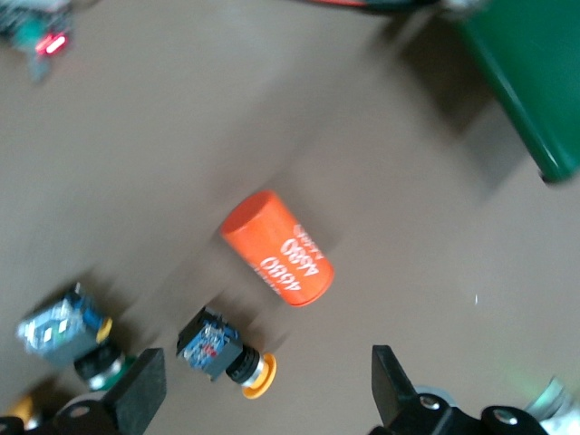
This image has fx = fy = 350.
how far away is the orange cylinder from the camera in this shot
No need to be exact. Reply in plain English.
Answer:
Close to 237 mm.
Please estimate the real-world length of the orange cylinder, taking its longest visible dimension. No need to be exact. Reply in plain English.
Answer:
I make the orange cylinder about 90 mm.
the orange cylinder how wide
No need to be exact. Reply in plain English.
Answer:
Looks like 47 mm.
The orange cylinder at x=279, y=247 to the yellow-capped button at x=225, y=353, how far? No need to be exact. Reply in plain English.
Answer:
~99 mm
